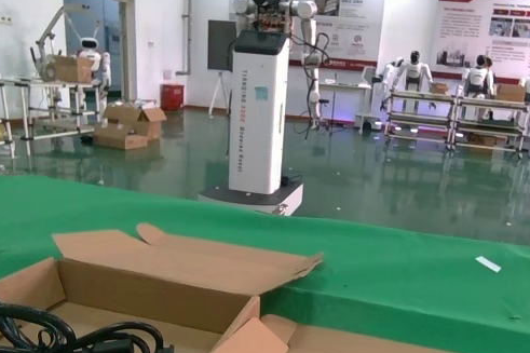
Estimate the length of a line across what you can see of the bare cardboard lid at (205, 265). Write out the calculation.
Actual size ≈ 30.3 cm
Opposite edges: (57, 245), (294, 278)
Apparent size = √((294 - 57)² + (278 - 245)²) = 239 px
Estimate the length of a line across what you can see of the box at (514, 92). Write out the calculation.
Actual size ≈ 36.4 cm
Opposite edges: (497, 91), (525, 94)
Apparent size = √((525 - 497)² + (94 - 91)²) = 28 px
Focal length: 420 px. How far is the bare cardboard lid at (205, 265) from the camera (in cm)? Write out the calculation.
Distance = focal length · actual size / apparent size = 420 · 30.3 / 239 = 53.2 cm
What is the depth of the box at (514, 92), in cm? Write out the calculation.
Distance = focal length · actual size / apparent size = 420 · 36.4 / 28 = 546.0 cm
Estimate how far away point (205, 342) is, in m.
0.439
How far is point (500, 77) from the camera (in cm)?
603.3
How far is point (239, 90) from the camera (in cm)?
252.7
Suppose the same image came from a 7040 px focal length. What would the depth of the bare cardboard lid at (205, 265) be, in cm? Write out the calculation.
Distance = focal length · actual size / apparent size = 7040 · 30.3 / 239 = 892.5 cm
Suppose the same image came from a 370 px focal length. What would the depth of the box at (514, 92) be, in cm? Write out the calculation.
Distance = focal length · actual size / apparent size = 370 · 36.4 / 28 = 481.0 cm
